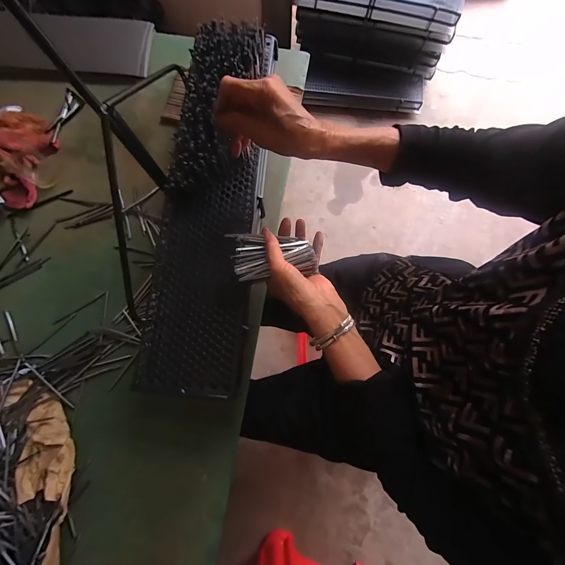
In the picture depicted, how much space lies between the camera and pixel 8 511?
387 millimetres

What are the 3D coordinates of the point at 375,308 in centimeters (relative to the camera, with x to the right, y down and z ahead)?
(14.5, 4.0, 41.9)

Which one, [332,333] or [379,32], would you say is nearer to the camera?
[332,333]

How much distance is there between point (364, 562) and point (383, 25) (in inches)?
76.83

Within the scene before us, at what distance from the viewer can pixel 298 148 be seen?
0.32 m

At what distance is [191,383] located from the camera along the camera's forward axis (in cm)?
36.7

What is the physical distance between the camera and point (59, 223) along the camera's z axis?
501mm

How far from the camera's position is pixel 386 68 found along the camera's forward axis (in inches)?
48.03

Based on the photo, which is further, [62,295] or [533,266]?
[62,295]

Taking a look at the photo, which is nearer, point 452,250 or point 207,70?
point 207,70

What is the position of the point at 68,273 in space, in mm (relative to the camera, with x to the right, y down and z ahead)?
(-388, -15, 488)

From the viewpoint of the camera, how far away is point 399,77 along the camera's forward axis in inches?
48.86

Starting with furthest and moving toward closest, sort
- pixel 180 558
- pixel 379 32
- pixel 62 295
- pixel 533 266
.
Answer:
1. pixel 379 32
2. pixel 62 295
3. pixel 180 558
4. pixel 533 266

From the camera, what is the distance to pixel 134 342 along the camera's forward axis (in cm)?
45.5

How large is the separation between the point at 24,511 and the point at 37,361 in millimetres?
210

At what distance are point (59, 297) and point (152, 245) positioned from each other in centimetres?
18.2

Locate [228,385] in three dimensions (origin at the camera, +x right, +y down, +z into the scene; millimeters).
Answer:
(-74, 141, 368)

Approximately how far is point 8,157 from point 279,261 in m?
0.54

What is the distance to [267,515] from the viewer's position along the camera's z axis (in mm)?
901

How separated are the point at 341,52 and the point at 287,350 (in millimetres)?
1335

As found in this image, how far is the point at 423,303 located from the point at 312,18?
135.9 centimetres

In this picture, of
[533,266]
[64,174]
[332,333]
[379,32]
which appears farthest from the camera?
[379,32]

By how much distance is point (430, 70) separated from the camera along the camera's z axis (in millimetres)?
1189
